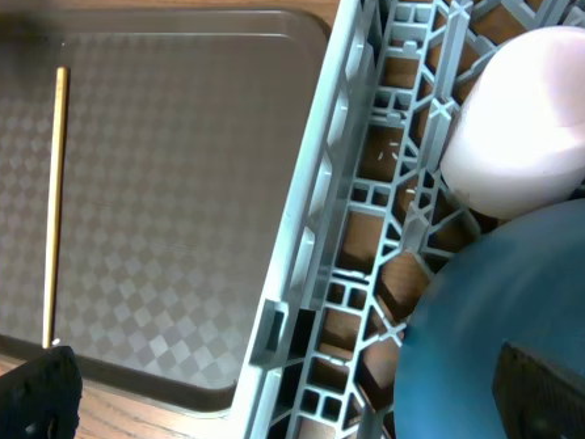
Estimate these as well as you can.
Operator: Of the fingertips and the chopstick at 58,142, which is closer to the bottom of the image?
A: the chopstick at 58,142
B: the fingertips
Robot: B
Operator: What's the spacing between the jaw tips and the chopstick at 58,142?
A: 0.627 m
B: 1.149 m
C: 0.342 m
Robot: C
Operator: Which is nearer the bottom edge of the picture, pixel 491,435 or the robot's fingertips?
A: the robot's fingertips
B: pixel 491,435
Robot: B
